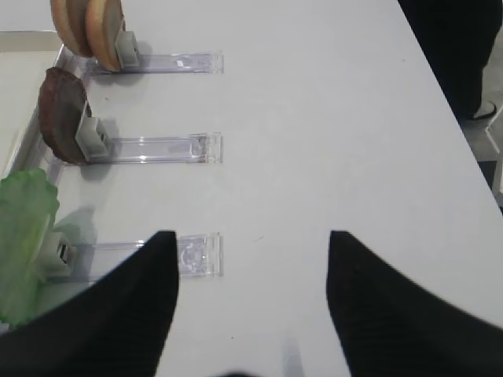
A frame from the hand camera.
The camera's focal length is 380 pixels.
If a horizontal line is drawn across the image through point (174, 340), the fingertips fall above it.
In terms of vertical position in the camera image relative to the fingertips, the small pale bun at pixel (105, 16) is further up.
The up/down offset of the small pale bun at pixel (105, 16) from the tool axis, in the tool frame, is 8 cm up.
